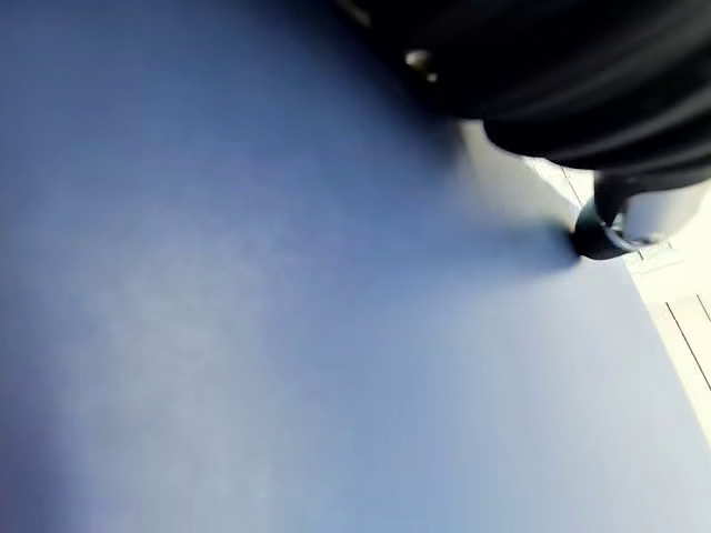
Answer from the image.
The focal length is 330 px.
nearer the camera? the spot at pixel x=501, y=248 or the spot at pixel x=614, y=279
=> spot at pixel x=501, y=248
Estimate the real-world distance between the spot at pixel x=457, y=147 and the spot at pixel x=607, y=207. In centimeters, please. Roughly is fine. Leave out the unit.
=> 4
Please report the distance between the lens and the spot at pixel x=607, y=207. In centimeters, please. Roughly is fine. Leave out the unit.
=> 8
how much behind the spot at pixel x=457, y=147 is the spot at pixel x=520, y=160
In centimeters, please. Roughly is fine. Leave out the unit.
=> 2
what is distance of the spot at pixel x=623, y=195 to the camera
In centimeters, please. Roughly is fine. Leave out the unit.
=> 7
